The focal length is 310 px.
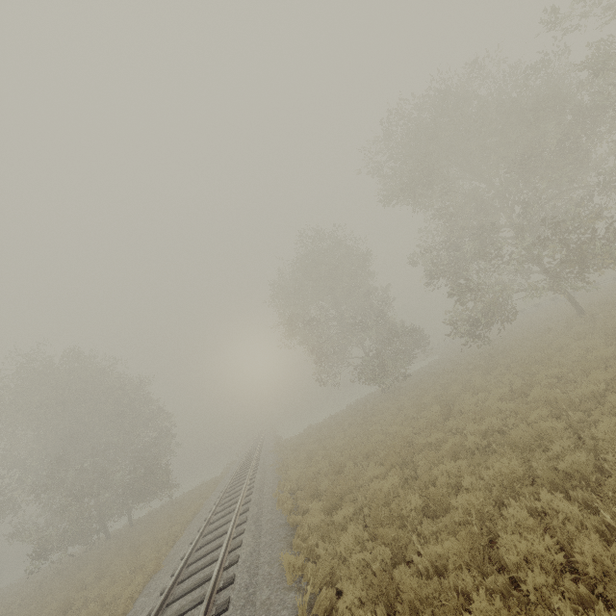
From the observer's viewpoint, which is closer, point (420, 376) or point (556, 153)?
point (556, 153)

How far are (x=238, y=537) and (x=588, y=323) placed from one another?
19.6 metres

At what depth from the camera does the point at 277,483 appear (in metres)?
15.8

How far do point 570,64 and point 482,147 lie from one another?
19.8 ft

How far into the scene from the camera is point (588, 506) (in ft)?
17.1

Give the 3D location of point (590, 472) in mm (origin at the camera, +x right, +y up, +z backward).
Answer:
(5027, -2920, -5480)

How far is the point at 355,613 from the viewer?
519 cm

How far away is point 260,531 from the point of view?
10297 millimetres

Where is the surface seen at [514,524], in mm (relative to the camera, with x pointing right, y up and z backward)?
(3757, -3933, -5605)

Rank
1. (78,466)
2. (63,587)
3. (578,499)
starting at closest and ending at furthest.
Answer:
(578,499) → (63,587) → (78,466)

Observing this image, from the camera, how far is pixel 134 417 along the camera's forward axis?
86.6ft

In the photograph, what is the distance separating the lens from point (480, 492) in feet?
21.0

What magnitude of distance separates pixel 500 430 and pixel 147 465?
27.1m

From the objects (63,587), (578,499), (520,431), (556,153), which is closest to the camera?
(578,499)

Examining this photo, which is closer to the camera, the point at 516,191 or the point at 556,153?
the point at 556,153

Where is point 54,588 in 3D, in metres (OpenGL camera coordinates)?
(-14.71, -16.27, -17.86)

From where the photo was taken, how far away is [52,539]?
22.2 meters

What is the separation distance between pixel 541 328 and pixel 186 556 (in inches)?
970

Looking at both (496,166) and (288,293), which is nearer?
(496,166)

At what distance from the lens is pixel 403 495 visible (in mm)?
7809

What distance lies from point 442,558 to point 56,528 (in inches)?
1178
